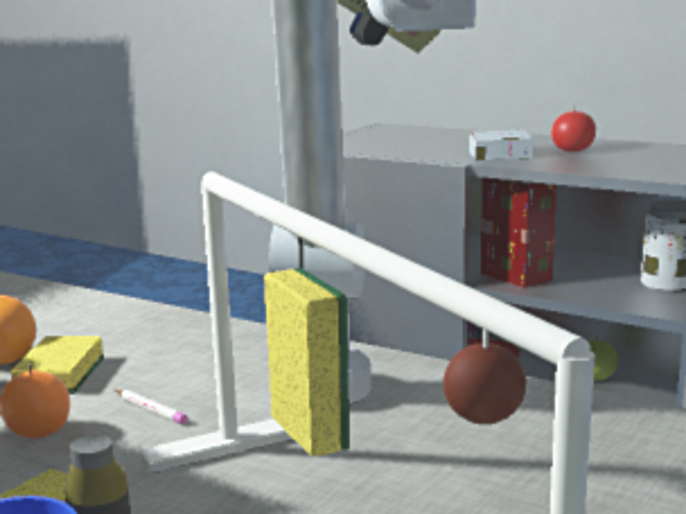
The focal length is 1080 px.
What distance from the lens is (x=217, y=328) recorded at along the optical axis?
916 mm

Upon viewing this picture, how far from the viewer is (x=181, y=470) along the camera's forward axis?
916 millimetres

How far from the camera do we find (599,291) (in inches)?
64.98

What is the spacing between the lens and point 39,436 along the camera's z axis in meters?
0.969

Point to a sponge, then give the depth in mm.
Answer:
(308, 359), 696 mm

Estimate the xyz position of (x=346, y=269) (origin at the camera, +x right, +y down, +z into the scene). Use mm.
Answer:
(2, 12, 996)

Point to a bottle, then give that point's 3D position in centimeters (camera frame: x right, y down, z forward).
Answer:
(100, 506), at (-17.3, 17.7, 74.7)

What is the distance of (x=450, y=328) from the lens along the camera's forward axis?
1717mm

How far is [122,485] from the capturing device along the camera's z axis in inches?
29.85

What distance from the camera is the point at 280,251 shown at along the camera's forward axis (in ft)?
3.301

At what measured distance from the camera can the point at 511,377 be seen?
55.3 centimetres
